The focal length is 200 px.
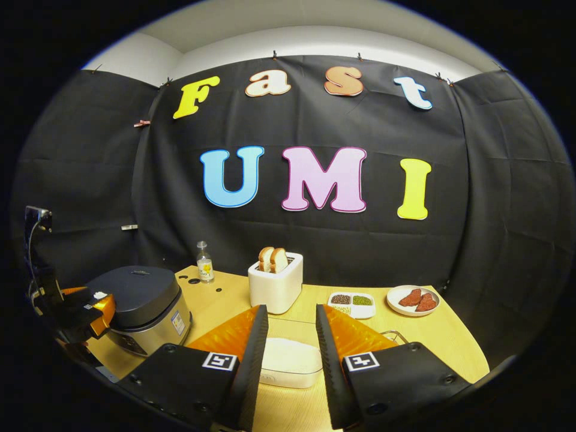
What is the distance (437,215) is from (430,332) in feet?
1.981

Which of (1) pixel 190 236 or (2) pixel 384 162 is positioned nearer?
(2) pixel 384 162

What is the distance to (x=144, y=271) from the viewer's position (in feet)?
1.149

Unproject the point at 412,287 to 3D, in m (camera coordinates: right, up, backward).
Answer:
(0.467, -0.304, -0.564)

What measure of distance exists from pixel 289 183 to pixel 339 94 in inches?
22.52

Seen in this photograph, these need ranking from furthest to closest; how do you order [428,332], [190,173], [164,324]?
[190,173]
[428,332]
[164,324]

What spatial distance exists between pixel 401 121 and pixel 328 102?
364 millimetres

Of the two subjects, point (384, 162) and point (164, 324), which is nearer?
point (164, 324)

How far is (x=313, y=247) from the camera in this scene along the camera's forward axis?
2.633 ft

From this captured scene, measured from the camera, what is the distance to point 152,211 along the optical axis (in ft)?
2.578

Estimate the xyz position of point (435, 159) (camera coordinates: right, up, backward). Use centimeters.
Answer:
(69.1, 30.8, -67.2)

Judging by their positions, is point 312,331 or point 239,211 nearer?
point 312,331

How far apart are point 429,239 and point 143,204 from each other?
140.3cm

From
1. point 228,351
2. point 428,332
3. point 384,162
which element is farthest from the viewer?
point 384,162

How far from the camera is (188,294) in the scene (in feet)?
1.898

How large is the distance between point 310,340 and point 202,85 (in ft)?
4.560

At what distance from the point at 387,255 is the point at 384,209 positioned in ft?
0.749

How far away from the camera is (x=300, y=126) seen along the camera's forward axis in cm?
76.8

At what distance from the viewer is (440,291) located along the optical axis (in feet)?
2.302

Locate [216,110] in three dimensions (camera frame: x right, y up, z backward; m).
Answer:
(-0.370, 0.614, -0.792)

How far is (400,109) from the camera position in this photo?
0.682 m

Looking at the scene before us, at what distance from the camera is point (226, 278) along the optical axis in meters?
0.758

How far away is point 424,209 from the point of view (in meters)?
0.700
